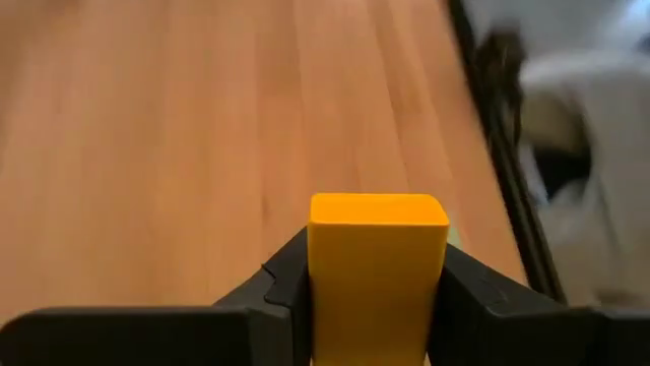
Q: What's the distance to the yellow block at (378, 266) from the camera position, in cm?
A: 7.4 centimeters
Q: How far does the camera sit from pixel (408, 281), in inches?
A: 3.0 inches
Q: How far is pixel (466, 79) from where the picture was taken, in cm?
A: 41.6 centimeters
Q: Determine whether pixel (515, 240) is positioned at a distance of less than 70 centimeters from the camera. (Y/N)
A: Y
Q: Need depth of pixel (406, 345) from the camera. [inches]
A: 3.2 inches
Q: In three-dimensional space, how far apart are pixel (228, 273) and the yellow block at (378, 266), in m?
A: 0.244 meters
